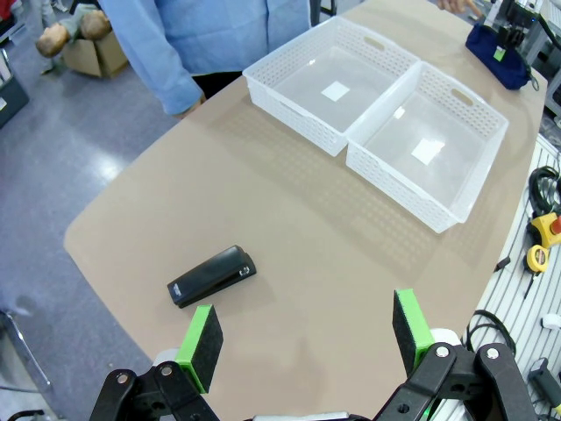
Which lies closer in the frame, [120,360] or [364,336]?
[364,336]

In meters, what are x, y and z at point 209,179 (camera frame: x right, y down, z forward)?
(-0.116, -0.059, 0.505)

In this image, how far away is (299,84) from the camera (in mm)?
596

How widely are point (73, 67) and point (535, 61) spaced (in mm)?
3623

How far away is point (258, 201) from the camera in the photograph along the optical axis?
49.0 cm

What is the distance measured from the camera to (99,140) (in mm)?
1702

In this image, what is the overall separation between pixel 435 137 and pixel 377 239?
0.839 feet

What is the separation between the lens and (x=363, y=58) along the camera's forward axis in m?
0.630

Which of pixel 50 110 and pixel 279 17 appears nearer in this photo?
pixel 279 17

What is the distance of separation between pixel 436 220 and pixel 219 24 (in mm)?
538

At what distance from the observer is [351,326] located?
1.356ft

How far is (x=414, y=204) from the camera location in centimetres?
46.2

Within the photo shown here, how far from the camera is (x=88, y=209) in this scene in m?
0.481

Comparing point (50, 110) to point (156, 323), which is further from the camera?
point (50, 110)

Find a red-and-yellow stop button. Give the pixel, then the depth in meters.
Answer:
[548,230], 0.564 meters

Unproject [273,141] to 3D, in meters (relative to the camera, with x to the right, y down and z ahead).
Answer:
(-0.014, -0.127, 0.537)

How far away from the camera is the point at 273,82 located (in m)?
0.577

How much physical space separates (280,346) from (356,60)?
1.950 ft
